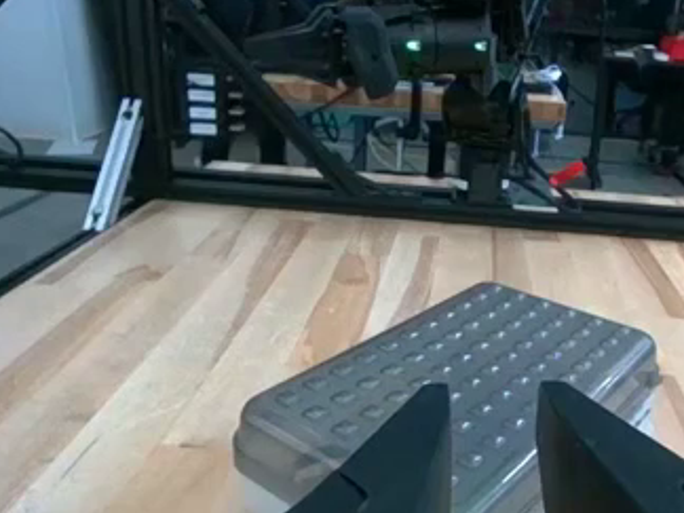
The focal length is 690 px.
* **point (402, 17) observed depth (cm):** 58.4
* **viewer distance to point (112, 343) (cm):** 49.8
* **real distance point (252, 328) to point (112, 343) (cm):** 9.4
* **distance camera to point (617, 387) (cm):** 33.2
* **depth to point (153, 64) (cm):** 75.8
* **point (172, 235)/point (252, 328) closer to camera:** point (252, 328)
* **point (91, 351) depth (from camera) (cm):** 48.9
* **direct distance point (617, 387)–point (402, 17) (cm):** 37.6
